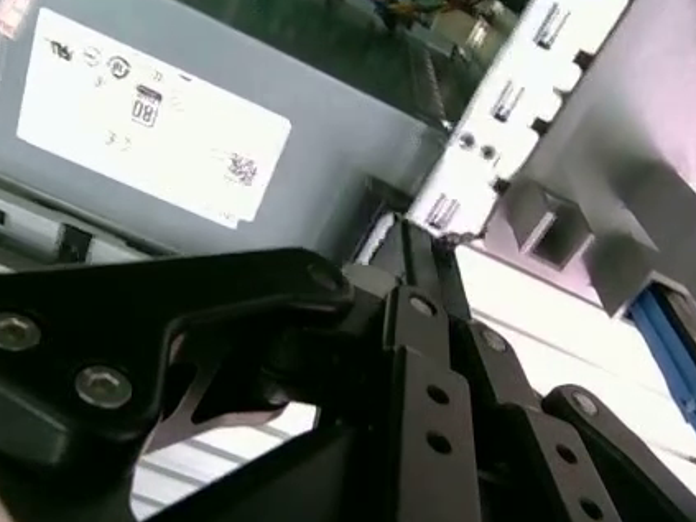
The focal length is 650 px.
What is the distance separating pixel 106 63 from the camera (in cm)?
19.9

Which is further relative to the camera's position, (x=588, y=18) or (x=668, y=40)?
(x=668, y=40)

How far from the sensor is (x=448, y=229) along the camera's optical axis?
0.20 metres

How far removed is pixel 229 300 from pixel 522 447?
48 millimetres

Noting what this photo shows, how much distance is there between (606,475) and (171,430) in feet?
0.23

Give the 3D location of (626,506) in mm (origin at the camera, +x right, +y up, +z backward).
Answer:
(45, -39, -101)

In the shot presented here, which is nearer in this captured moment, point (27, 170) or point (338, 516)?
point (338, 516)

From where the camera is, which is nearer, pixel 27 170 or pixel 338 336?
pixel 338 336

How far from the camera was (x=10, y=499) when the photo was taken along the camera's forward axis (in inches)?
2.67

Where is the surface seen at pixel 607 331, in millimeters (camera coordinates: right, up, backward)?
(170, -46, -418)

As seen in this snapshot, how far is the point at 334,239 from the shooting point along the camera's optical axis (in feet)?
0.72

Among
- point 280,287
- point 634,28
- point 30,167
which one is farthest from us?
point 634,28

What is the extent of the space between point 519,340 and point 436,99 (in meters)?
0.23

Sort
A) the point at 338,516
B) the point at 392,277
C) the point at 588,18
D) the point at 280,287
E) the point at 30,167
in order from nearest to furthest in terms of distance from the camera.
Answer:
1. the point at 338,516
2. the point at 280,287
3. the point at 392,277
4. the point at 588,18
5. the point at 30,167

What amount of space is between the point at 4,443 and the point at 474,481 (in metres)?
0.05

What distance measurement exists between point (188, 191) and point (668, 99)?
0.26m

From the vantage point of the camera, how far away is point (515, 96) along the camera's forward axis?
0.18 m

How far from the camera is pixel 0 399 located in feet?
0.22

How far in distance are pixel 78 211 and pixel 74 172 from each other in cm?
1.4

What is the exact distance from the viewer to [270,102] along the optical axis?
20.2cm

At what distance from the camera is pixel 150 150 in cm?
21.1

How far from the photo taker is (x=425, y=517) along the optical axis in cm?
6.8

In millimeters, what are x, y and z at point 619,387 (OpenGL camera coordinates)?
(187, -87, -438)
